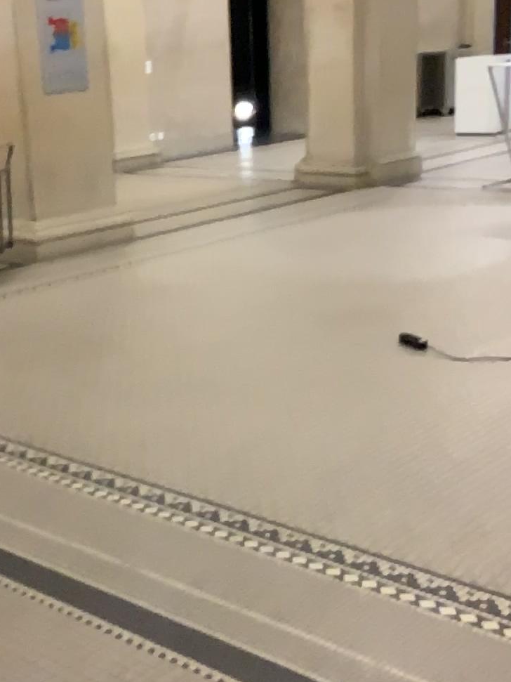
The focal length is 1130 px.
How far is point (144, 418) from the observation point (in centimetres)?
464

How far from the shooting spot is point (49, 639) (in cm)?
298

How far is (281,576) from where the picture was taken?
10.8 feet

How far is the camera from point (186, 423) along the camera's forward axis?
456 centimetres

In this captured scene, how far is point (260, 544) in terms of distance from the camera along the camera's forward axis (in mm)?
3509

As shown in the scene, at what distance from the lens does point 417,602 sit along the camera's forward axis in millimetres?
3129

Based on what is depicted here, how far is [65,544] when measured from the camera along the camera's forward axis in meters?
3.55

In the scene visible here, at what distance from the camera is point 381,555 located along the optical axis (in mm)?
3418
